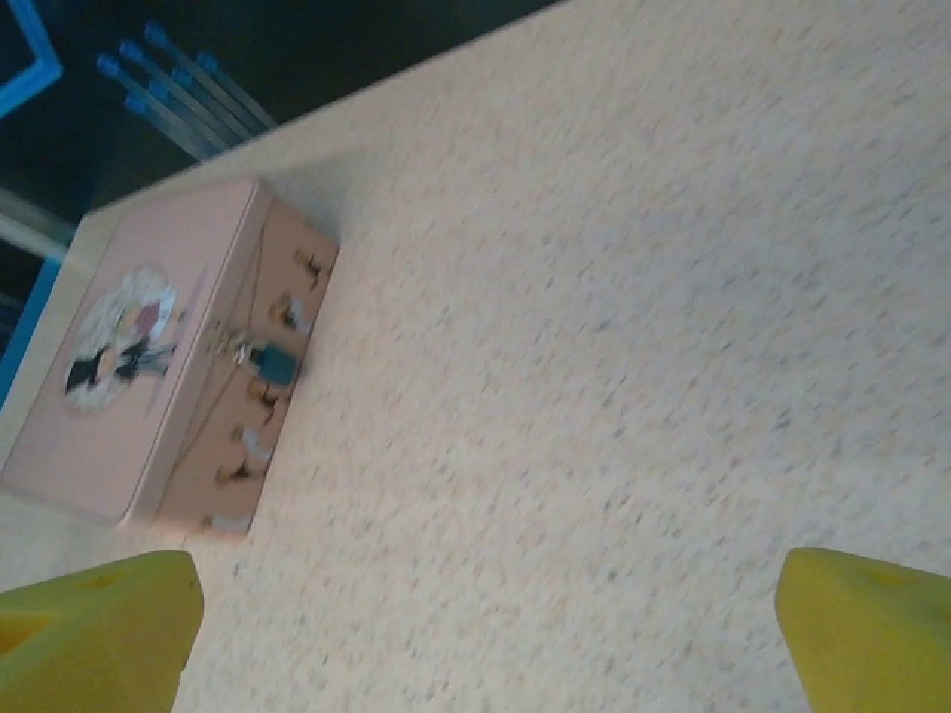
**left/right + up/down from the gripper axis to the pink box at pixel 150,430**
196 mm left and 115 mm down.

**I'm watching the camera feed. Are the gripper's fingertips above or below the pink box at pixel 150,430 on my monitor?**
Below.

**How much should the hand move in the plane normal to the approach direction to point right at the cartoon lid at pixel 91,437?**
253 mm left and 137 mm down.

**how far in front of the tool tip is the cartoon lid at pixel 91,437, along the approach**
Approx. 244 mm.

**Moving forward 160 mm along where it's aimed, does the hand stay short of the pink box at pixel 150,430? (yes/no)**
Yes.

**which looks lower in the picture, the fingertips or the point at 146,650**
The point at 146,650.

